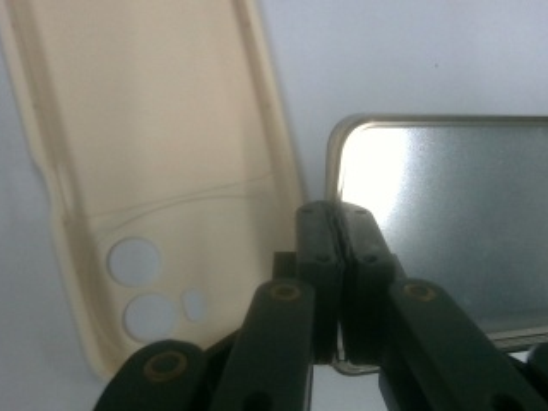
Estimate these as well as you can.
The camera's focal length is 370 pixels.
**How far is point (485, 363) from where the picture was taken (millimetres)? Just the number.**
50

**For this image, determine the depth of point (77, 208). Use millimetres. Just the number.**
131

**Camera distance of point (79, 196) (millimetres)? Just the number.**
131

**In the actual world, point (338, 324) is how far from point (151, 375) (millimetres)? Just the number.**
38

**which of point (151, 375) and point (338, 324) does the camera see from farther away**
point (338, 324)

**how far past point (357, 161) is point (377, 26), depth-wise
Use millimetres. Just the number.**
57

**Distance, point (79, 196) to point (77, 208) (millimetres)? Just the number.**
4

